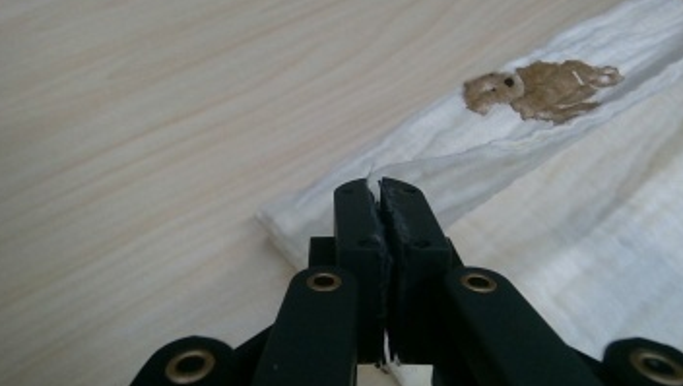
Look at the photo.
### Is the gap between the camera and the spot at (328, 68) smaller than 400 mm?
Yep

### Depth to the spot at (43, 305), please. Answer in a sentence.
The camera is separated from the spot at (43, 305) by 162 mm.

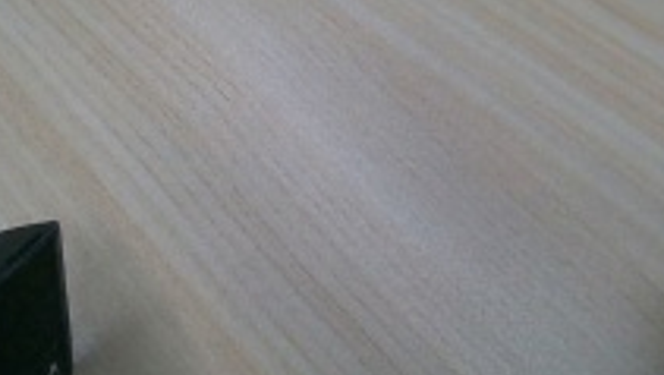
### Is the gap between the camera and the spot at (586, 203) smaller than 72 mm?
Nope

### Depth to the spot at (590, 64), please. Answer in a sentence.
The camera is separated from the spot at (590, 64) by 123 mm.

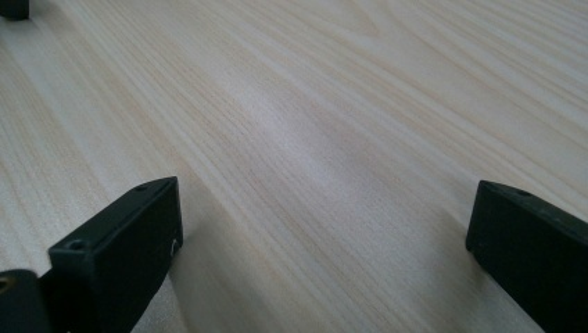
### Is the gap between the camera and the spot at (481, 253) smaller than 30 mm?
Nope

### Depth to the spot at (487, 265), please. Answer in a sentence.
The camera is separated from the spot at (487, 265) by 80 mm.

